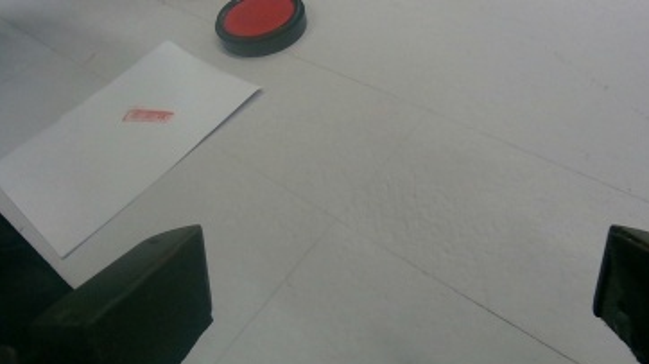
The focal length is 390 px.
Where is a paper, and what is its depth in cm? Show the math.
Position in the image: (119, 142)
Endpoints: (24, 214), (204, 64)
Apparent span = sqrt((204 - 24)^2 + (214 - 64)^2) = 234 px
True span: about 15.0 cm
Distance from the camera = focal length * true span / apparent span = 390 * 15.0 / 234 = 25.0 cm
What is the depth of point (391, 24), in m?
0.289
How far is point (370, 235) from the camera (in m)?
0.198
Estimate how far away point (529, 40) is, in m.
0.263
